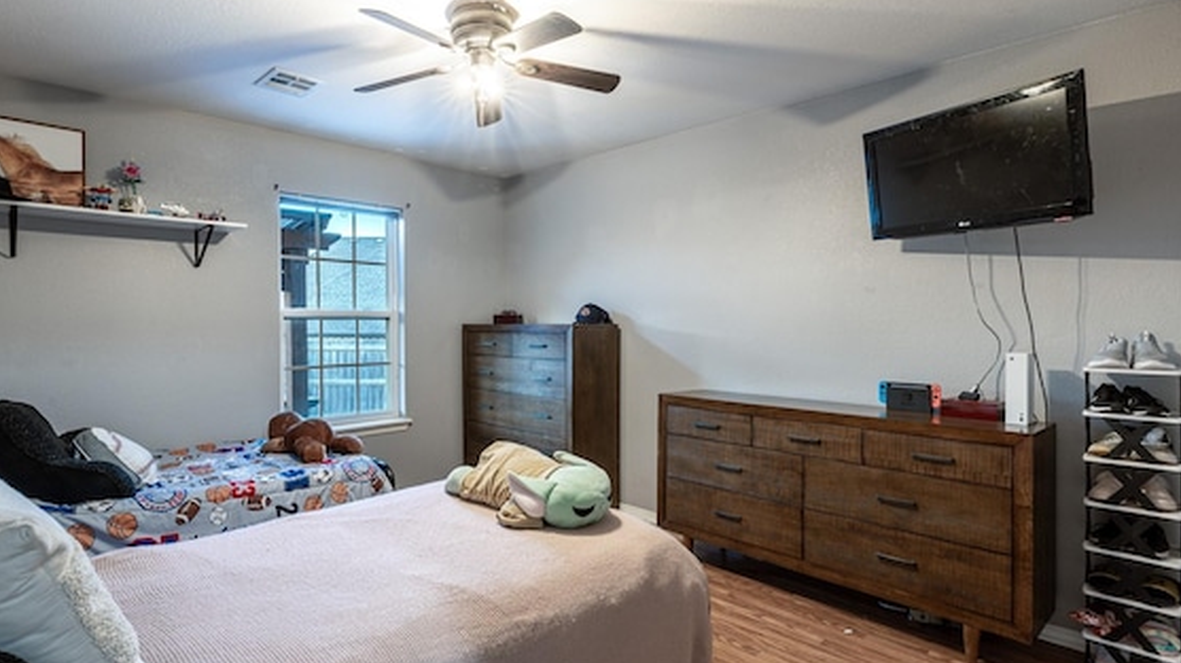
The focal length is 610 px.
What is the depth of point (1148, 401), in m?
2.16
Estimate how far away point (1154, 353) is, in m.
2.14
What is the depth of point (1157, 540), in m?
2.15
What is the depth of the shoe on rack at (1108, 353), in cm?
221.5
